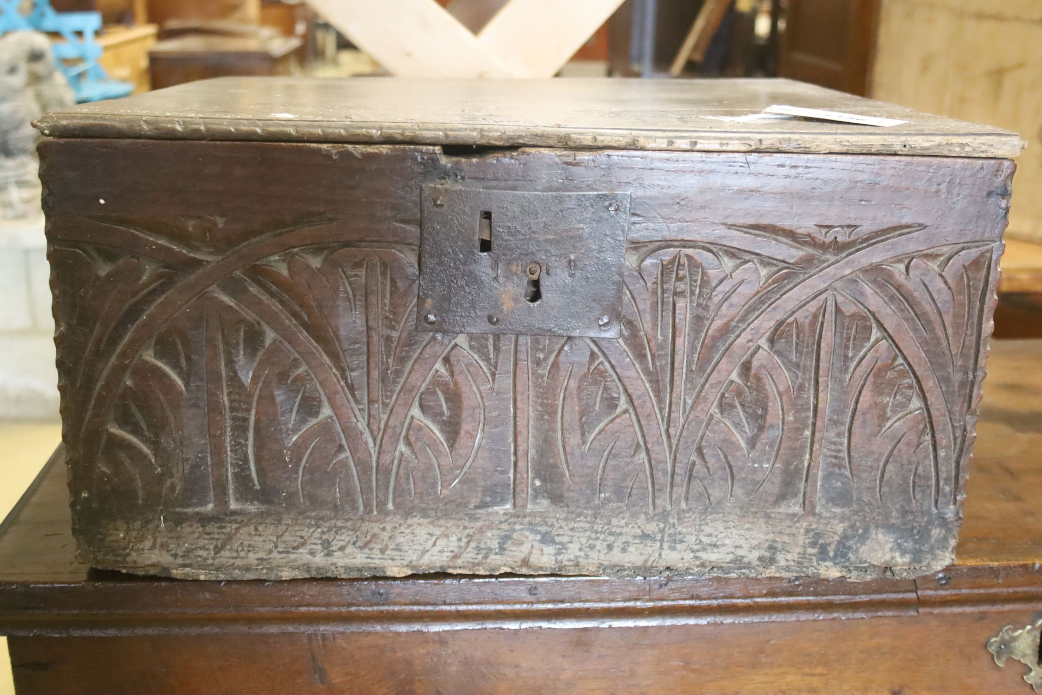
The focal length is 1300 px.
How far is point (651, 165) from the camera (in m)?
0.805
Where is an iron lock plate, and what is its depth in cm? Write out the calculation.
Location: (521, 262)
Opposite edges: (421, 260), (623, 262)
Size in the image = sqrt((623 - 421)^2 + (262 - 260)^2) = 202 px
True size: about 12.7 cm
Depth = focal length * true size / size in the image = 1300 * 12.7 / 202 = 81.7 cm
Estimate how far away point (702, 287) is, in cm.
82.9
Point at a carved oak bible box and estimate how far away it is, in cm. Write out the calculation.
Location: (521, 326)
Opposite edges: (61, 326), (988, 334)
Size in the image = sqrt((988 - 61)^2 + (334 - 326)^2) = 927 px
True size: about 59.4 cm
Depth = focal length * true size / size in the image = 1300 * 59.4 / 927 = 83.3 cm
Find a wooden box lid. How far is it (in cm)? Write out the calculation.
Location: (526, 114)
Opposite edges: (52, 114), (1022, 143)
Size in the image = sqrt((1022 - 52)^2 + (143 - 114)^2) = 970 px
True size: about 62.1 cm
Depth = focal length * true size / size in the image = 1300 * 62.1 / 970 = 83.2 cm
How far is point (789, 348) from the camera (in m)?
0.839
